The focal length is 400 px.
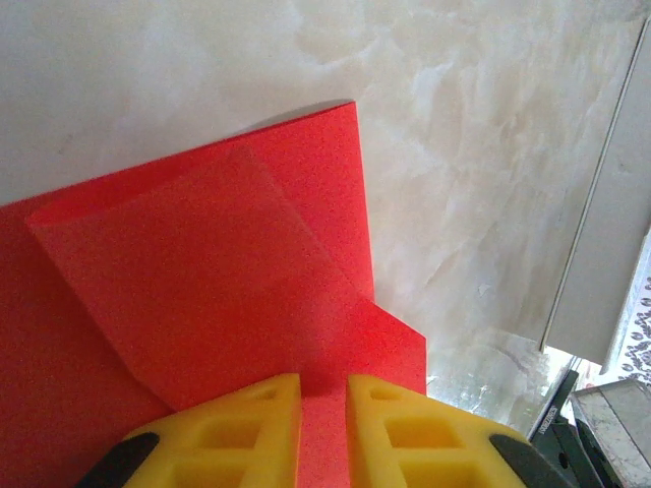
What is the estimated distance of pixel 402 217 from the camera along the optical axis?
11.4cm

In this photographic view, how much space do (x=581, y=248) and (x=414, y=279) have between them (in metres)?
0.235

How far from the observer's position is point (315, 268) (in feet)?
0.285

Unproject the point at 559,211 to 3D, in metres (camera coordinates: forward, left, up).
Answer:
(0.247, -0.150, 0.022)

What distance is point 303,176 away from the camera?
0.081 meters

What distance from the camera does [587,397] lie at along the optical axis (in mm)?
140

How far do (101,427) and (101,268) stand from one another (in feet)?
0.088

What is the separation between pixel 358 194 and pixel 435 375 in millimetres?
100

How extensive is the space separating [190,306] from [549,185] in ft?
0.706

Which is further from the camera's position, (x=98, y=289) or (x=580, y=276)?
(x=580, y=276)

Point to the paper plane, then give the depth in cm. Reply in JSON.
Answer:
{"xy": [203, 284], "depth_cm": 6.8}

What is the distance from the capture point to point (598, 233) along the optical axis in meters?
0.291

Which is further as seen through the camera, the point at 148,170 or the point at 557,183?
the point at 557,183

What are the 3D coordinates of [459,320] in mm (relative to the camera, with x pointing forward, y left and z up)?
(166, -58, -31)

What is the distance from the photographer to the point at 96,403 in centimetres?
6.2

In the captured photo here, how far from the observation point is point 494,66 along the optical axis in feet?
0.444

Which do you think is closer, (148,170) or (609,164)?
(148,170)

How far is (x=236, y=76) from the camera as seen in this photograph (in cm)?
6.6
